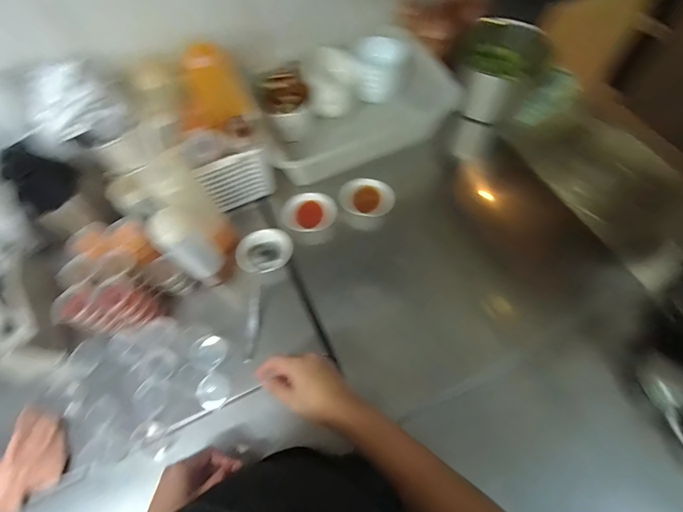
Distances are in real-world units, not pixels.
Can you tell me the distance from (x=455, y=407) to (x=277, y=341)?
1.493ft

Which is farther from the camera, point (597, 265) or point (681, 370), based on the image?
point (597, 265)

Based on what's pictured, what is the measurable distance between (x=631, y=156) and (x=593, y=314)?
350mm

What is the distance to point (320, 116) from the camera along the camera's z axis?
0.78m

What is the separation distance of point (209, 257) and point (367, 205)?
320 millimetres

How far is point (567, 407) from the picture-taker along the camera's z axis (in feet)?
2.10

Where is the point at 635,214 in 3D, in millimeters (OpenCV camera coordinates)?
(598, -85, 713)

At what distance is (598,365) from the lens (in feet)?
2.06

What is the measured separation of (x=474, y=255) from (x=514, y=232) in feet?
0.34

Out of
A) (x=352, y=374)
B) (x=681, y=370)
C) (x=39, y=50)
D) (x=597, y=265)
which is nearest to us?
(x=681, y=370)

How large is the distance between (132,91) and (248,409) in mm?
559

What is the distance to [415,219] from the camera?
94.7 centimetres

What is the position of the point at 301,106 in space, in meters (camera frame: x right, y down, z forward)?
(-0.087, -0.323, 0.758)

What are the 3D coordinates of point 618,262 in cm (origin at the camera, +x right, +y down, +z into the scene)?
(55.4, 1.2, 70.2)

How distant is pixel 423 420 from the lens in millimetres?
807

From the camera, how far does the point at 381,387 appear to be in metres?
0.87

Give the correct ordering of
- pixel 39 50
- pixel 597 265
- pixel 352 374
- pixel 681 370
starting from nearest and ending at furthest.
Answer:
pixel 681 370
pixel 39 50
pixel 597 265
pixel 352 374

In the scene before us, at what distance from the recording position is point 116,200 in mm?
553

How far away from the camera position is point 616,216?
28.87 inches

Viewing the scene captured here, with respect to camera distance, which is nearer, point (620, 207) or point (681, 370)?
point (681, 370)

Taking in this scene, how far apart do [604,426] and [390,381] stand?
0.43 meters

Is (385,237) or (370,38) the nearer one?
(370,38)

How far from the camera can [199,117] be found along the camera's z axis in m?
0.68
